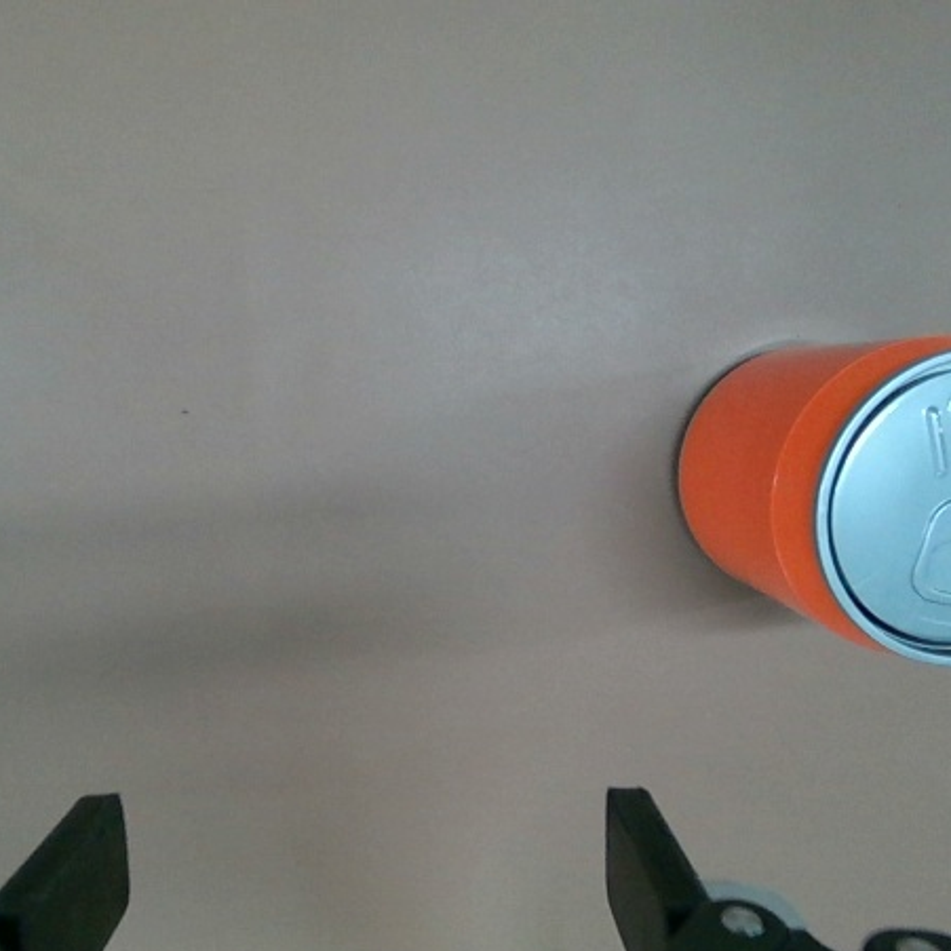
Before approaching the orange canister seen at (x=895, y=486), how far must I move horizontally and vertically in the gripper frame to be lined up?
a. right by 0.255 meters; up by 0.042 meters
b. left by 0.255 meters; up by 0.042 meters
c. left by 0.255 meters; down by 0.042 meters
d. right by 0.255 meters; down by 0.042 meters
a. right by 0.255 meters; up by 0.042 meters
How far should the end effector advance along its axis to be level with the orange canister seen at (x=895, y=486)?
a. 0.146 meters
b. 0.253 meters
b. 0.253 meters
